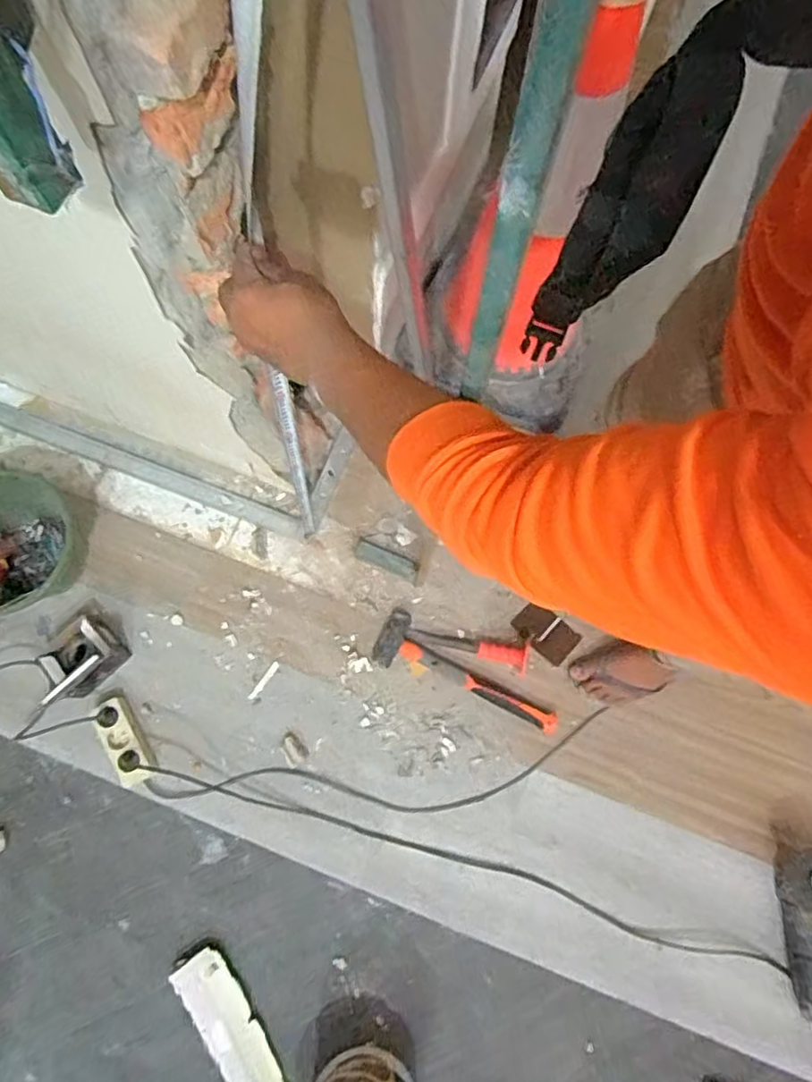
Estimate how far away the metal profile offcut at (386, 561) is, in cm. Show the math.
Edge pixels: (355, 546), (418, 572)
Real size ≈ 13.6 cm
Apparent size = √((418 − 355)² + (572 − 546)²) = 68 px
Focal length ≈ 630 px
Depth = focal length × real size / apparent size = 630 × 13.6 / 68 = 126.0 cm
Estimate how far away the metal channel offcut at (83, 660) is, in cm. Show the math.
Edge pixels: (39, 703), (117, 634)
Real size ≈ 18.3 cm
Apparent size = √((117 − 39)² + (703 − 634)²) = 104 px
Depth = focal length × real size / apparent size = 630 × 18.3 / 104 = 110.9 cm
